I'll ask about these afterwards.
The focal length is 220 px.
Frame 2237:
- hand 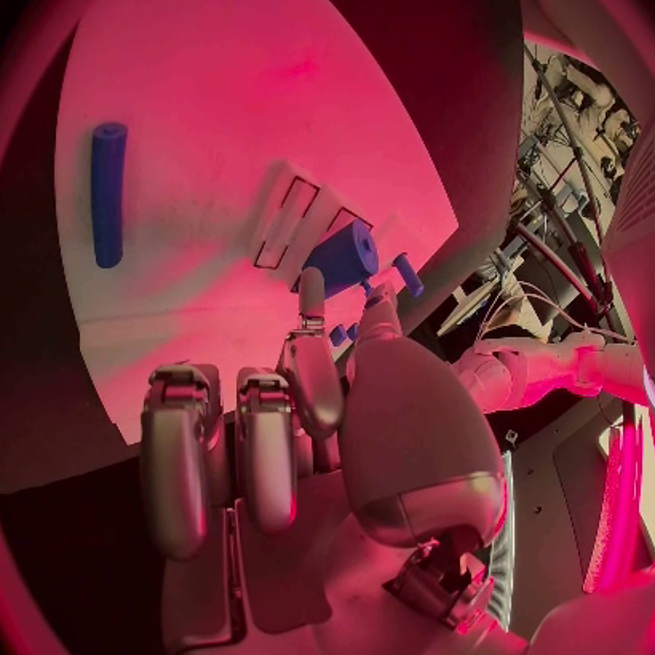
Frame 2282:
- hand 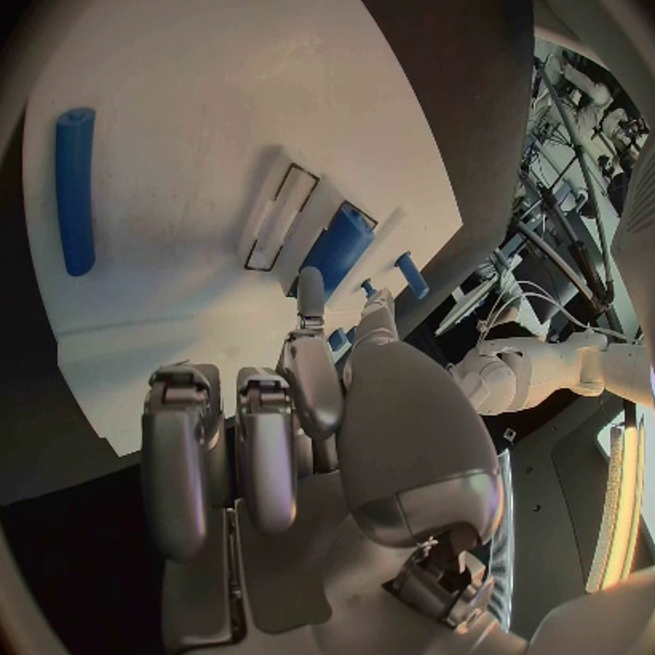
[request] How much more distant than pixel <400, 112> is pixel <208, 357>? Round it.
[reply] Around 8 cm
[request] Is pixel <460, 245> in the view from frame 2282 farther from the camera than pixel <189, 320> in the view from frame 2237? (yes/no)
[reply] Yes
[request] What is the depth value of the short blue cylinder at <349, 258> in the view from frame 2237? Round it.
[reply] Around 13 cm
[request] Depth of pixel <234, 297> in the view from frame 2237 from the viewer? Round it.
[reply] Around 16 cm
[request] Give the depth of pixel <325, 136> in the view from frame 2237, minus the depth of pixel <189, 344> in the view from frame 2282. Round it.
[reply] -5 cm
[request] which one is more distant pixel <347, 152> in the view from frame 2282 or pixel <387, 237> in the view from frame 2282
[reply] Pixel <387, 237> in the view from frame 2282
